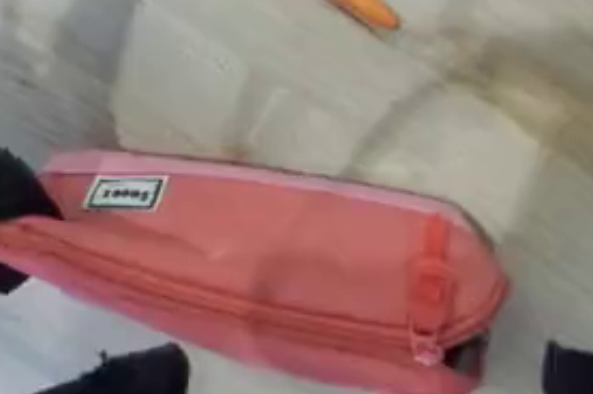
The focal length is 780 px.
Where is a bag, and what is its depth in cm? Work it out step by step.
Location: (330, 279)
Opposite edges: (16, 219), (497, 312)
Size in pixels = sqrt((497 - 16)^2 + (312 - 219)^2) = 490 px
Actual size: about 20.0 cm
Depth = focal length * actual size / size in pixels = 780 * 20.0 / 490 = 31.8 cm
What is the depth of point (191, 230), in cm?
33.1
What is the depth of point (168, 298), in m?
0.316
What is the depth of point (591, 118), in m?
0.359
